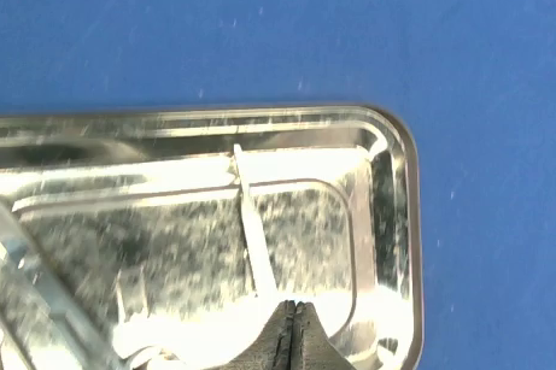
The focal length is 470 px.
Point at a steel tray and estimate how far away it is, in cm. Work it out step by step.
Position in the image: (127, 198)
Edge pixels: (172, 112), (179, 342)
Size in the image = sqrt((179 - 172)**2 + (342 - 112)**2) = 230 px
Actual size ~ 10.8 cm
Distance from the camera = focal length * actual size / size in the image = 470 * 10.8 / 230 = 22.1 cm
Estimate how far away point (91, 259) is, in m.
0.205
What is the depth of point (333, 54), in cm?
24.0
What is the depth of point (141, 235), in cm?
21.3
